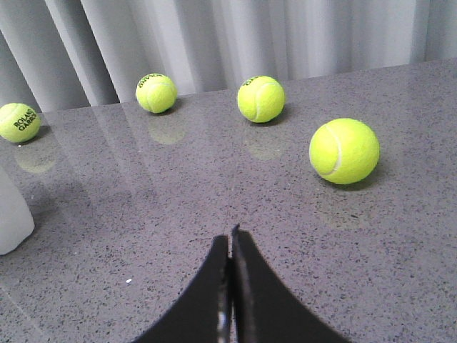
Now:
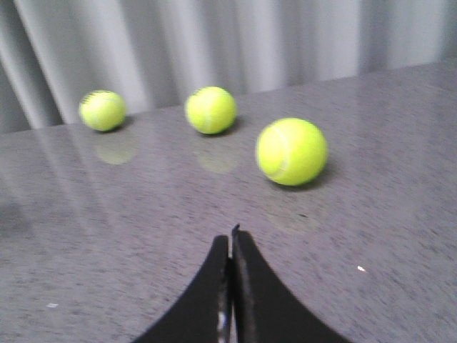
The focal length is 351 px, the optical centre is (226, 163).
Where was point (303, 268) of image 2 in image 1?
[354, 268]
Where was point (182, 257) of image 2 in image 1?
hidden
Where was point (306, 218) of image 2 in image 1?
[357, 219]
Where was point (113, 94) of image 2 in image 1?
[165, 78]
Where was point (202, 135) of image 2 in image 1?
[250, 123]
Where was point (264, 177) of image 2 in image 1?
[314, 173]
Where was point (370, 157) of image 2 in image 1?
[423, 159]
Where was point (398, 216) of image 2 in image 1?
[448, 224]
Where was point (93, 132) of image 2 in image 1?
[147, 113]
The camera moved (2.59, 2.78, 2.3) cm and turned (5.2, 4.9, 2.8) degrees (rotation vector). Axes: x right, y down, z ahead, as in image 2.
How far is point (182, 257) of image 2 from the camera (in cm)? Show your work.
Match in image 1: hidden, so can't triangulate
Estimated depth ~ 29.2 cm
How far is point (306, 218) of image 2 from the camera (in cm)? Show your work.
Match in image 1: (357, 219)
Lens distortion: small
With the camera's turn undone = (357, 219) rotated by (-5.2, -4.9, -2.8) degrees = (329, 244)
Shift in y = 244 - 218 = 26 px
Pixels from centre = 244 - 163 = 81 px
Depth = (focal length * move down - pixels from centre * move ahead) / shift = (351 * 2.78 - 81 * 2.3) / 26 = (975.78 - 186.3) / 26 = 789.48 / 26 = 30.4 cm
